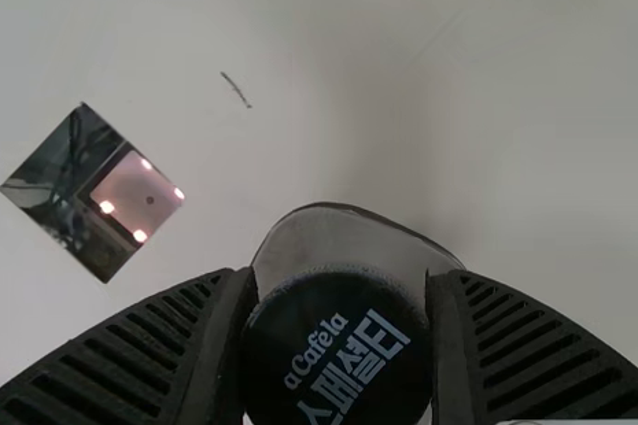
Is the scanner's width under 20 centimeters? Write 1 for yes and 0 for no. 1
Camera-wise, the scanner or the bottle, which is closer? The bottle
